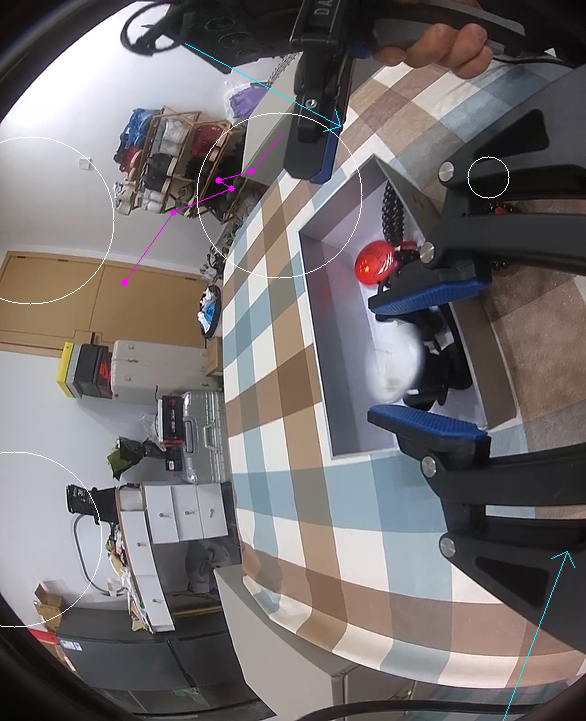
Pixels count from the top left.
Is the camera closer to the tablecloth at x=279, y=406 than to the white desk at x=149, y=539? yes
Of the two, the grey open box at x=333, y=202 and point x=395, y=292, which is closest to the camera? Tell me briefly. Pretty sure it's point x=395, y=292.
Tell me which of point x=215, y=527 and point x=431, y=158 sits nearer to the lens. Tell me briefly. I'd say point x=431, y=158.
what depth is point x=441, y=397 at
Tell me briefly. Point x=441, y=397 sits about 0.137m away.
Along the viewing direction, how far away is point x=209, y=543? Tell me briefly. About 1.417m from the camera.
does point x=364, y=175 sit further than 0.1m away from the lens yes
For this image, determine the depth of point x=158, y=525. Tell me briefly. About 1.147m.
